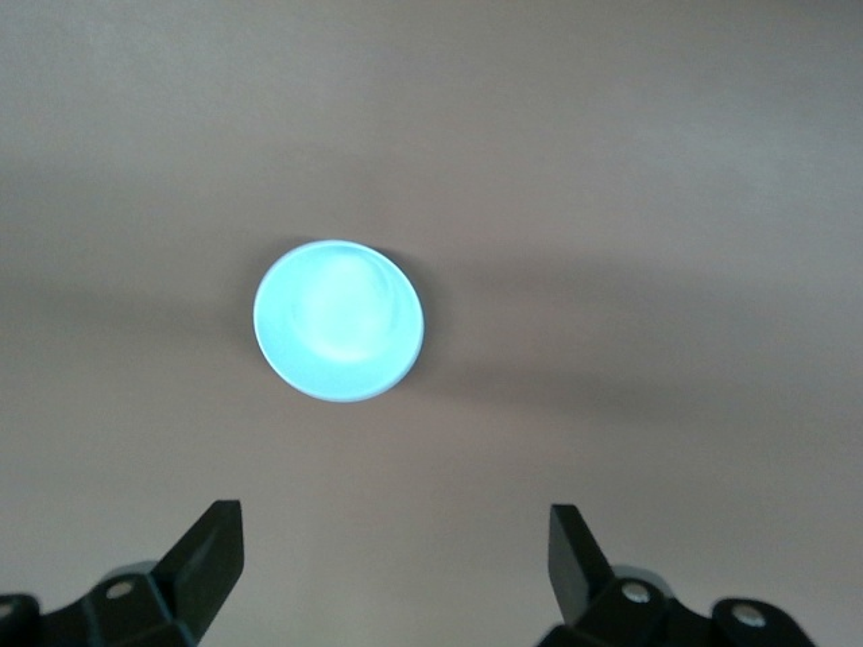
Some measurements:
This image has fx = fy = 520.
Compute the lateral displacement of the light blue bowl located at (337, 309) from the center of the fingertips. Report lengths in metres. I'd say 0.063 metres left.
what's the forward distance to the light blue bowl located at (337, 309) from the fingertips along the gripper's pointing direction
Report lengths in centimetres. 25.3 centimetres ahead.
